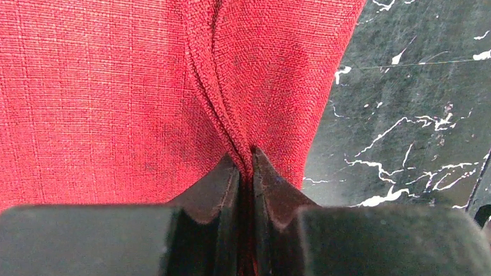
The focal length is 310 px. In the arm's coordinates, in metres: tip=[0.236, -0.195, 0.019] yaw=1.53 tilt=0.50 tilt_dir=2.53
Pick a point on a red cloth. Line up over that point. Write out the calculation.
Red cloth: pixel (149, 51)
Going straight down, the gripper lands at: (245, 150)
Offset right in the image ≈ -0.038 m
Offset up in the image ≈ 0.051 m
Image right, in the arm's axes = (cos(yaw), sin(yaw)) = (cos(1.53), sin(1.53)) = (0.041, 0.999)
Image up, in the arm's axes = (-sin(yaw), cos(yaw)) = (-0.999, 0.041)
Move = offset right × image right + offset up × image up = -0.038 × (0.041, 0.999) + 0.051 × (-0.999, 0.041) = (-0.053, -0.036) m
New position = tip + move = (0.236, -0.195) + (-0.053, -0.036) = (0.183, -0.231) m
Distance to move = √((-0.053)² + (-0.036)²) = 0.064 m
Lined up before moving (within 0.02 m)? 0.064 ≥ 0.02, so no
